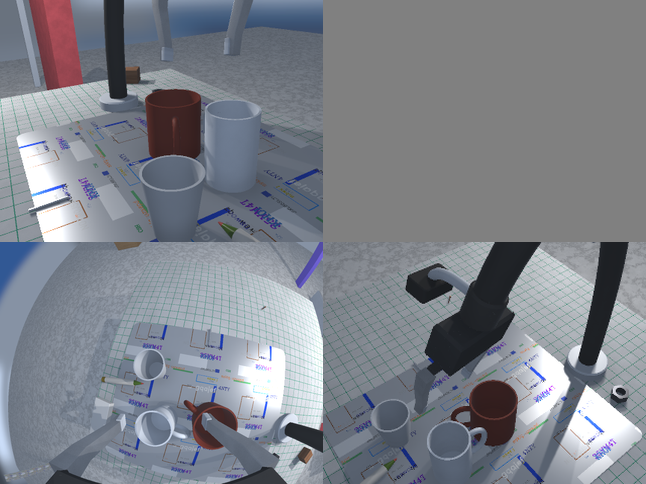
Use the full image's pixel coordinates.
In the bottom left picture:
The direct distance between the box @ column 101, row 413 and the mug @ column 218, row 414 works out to 316 mm.
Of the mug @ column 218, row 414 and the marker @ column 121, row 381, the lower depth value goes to the mug.
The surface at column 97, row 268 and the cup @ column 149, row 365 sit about 2262 mm from each other.
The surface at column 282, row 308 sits 295 mm from the camera.
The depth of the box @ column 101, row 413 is 324 mm.
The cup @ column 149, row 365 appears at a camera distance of 339 mm.
